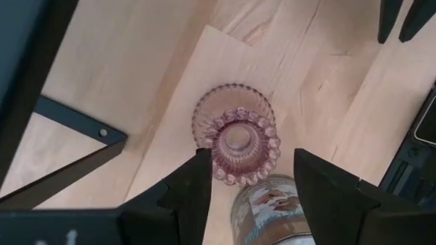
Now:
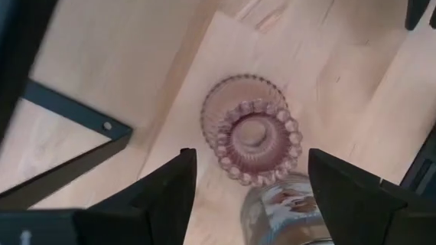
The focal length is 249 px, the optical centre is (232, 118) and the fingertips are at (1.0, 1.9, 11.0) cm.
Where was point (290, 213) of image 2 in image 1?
[273, 211]
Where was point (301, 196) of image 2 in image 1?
[285, 196]
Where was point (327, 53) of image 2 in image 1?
[309, 63]
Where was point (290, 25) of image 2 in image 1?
[274, 38]
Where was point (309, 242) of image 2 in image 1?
[290, 236]
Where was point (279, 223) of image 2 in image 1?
[264, 220]
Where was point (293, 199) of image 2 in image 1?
[277, 199]
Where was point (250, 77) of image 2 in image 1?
[238, 86]
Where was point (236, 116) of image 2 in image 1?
[222, 123]
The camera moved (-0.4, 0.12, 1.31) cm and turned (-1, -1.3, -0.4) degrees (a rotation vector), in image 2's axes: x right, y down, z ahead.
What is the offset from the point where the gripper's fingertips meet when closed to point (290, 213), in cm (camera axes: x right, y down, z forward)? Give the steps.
Match in image 1: (273, 211)
Lens distortion: small
With the camera's turn undone = (273, 211) rotated by (1, 1.3, 0.4) degrees = (278, 207)
Shift in x = 278 - 290 = -12 px
Pixels from centre = 278 - 232 = 46 px
Depth = (focal length · move right - pixels from centre · move ahead) / shift = (249 · (-0.4) - 46 · 1.31) / (-12) = (-99.6 - 60.26) / (-12) = -159.86 / (-12) = 13.3 cm
Right of the camera = (x - centre x) · depth / focal length = (290 - 232) · 13.3 / 249 = 3.1 cm
Down from the camera = (y - centre y) · depth / focal length = (213 - 118) · 13.3 / 249 = 5.1 cm
From the fingertips = (right, down, depth) - fingertips = (3.1, 5.1, 13.3) - (1.0, 1.9, 11.0) = (2.1, 3.2, 2.3) cm
Between the fingers? no
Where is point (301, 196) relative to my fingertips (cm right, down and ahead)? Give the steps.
Match in image 1: (285, 196)
Lens distortion: small
With the camera's turn undone = (285, 196) rotated by (1, 1.3, 0.4) degrees = (290, 192)
Shift in x = 290 - 301 = -11 px
Pixels from centre = 290 - 232 = 58 px
Depth = (focal length · move right - pixels from centre · move ahead) / shift = (249 · (-0.4) - 58 · 1.31) / (-11) = (-99.6 - 75.98) / (-11) = -175.58 / (-11) = 16.0 cm
Right of the camera = (x - centre x) · depth / focal length = (301 - 232) · 16.0 / 249 = 4.4 cm
Down from the camera = (y - centre y) · depth / focal length = (196 - 118) · 16.0 / 249 = 5.0 cm
From the fingertips = (right, down, depth) - fingertips = (4.4, 5.0, 16.0) - (1.0, 1.9, 11.0) = (3.4, 3.1, 5.0) cm
Between the fingers? no
